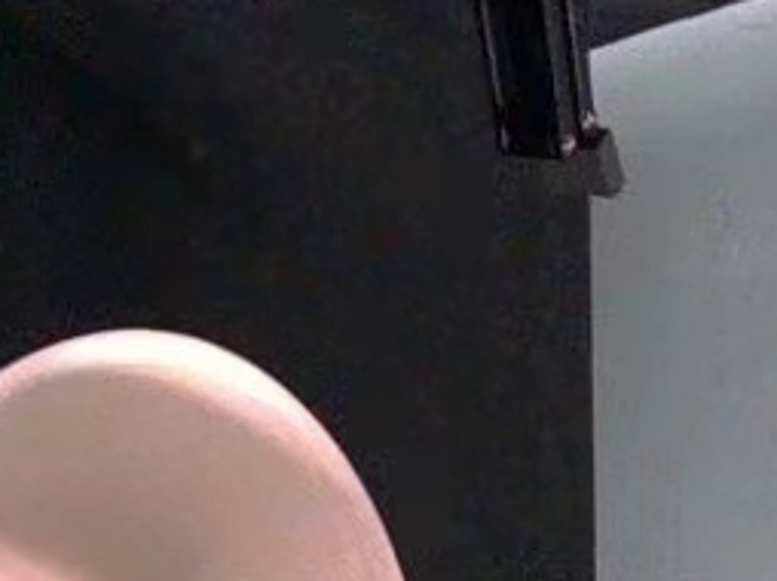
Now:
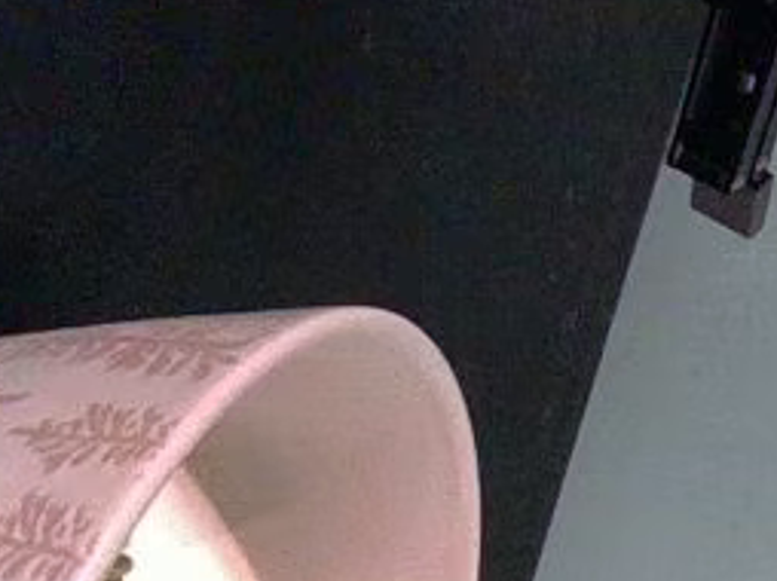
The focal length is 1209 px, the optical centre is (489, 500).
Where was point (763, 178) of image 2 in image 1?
[598, 134]
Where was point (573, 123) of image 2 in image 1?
[465, 172]
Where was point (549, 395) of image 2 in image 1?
[540, 432]
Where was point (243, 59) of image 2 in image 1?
[62, 194]
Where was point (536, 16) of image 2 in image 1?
[382, 84]
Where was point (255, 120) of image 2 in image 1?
[96, 246]
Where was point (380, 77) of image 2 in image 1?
[224, 178]
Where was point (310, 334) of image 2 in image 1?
[49, 363]
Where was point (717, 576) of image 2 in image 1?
out of view
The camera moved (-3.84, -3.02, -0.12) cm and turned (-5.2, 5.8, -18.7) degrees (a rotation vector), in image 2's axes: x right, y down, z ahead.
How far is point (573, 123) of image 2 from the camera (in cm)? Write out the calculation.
Match in image 1: (465, 172)
Lens distortion: small
Without the rotation = (465, 172) rotated by (5.2, -5.8, 18.7) degrees = (470, 42)
Disparity in x = 470 - 573 = -103 px
Pixels from centre = 470 - 489 = -19 px
Depth = (focal length * move right - pixels from centre * move ahead) / disparity = (1209 * (-3.84) - (-19) * (-0.12)) / (-103) = (-4642.56 - 2.28) / (-103) = -4644.84 / (-103) = 45.1 cm
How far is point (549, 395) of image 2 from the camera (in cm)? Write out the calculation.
Match in image 1: (540, 432)
Lens distortion: small
Without the rotation = (540, 432) rotated by (5.2, -5.8, 18.7) degrees = (457, 323)
Disparity in x = 457 - 549 = -92 px
Pixels from centre = 457 - 489 = -32 px
Depth = (focal length * move right - pixels from centre * move ahead) / disparity = (1209 * (-3.84) - (-32) * (-0.12)) / (-92) = (-4642.56 - 3.84) / (-92) = -4646.4 / (-92) = 50.5 cm
